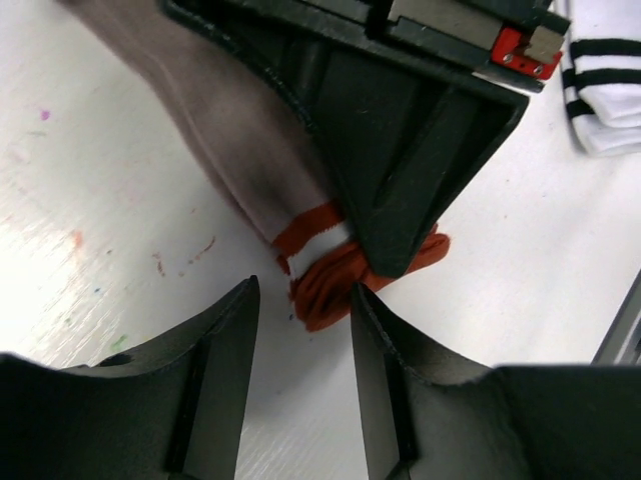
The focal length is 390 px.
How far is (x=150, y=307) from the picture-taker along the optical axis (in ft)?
0.459

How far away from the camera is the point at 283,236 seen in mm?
154

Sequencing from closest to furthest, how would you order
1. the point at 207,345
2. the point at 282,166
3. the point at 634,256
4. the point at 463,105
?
the point at 207,345
the point at 463,105
the point at 282,166
the point at 634,256

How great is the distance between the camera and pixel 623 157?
245mm

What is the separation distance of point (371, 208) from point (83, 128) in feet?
0.334

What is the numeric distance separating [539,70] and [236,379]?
12.0 centimetres

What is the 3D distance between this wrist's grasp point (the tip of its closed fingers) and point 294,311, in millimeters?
16

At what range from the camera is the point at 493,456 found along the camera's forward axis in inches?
1.44

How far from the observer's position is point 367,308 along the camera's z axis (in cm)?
11.3

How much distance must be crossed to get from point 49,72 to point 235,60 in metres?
0.062

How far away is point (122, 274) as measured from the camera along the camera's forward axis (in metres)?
0.136

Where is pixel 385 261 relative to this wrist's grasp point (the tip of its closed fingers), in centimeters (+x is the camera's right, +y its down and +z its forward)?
(3.2, -1.0, 0.4)

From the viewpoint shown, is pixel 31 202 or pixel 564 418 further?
pixel 31 202

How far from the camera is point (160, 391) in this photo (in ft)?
0.198

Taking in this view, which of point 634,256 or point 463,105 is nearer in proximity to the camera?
point 463,105

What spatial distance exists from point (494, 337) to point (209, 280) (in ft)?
0.486

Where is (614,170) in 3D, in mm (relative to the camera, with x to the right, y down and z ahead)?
(184, -45, 242)

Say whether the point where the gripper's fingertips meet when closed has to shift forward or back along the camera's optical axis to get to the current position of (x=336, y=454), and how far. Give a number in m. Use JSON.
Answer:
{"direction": "forward", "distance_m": 0.019}

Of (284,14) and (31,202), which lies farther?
(31,202)

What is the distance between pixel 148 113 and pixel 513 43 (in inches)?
4.64

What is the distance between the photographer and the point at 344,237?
0.531 feet

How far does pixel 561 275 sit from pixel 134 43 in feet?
0.783

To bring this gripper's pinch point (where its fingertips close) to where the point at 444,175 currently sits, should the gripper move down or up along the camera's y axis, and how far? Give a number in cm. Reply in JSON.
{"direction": "up", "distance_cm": 4.0}

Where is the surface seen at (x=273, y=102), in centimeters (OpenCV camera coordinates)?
(-1.8, -5.5, 15.4)

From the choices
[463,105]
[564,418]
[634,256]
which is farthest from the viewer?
[634,256]

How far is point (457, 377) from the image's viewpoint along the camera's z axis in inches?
2.61

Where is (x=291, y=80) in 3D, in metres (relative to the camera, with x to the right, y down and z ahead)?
(-0.007, -0.043, 0.105)
